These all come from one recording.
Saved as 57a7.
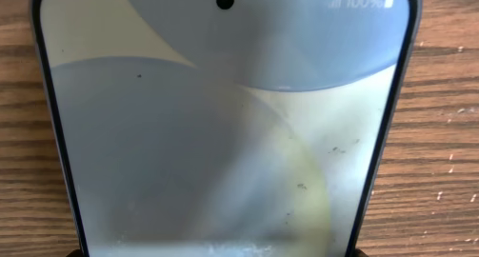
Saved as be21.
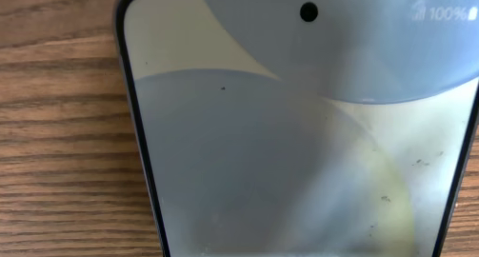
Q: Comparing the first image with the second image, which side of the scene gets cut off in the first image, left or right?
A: Left
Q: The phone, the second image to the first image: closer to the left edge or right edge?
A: Left edge
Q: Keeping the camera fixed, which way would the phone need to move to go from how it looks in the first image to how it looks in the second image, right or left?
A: Right
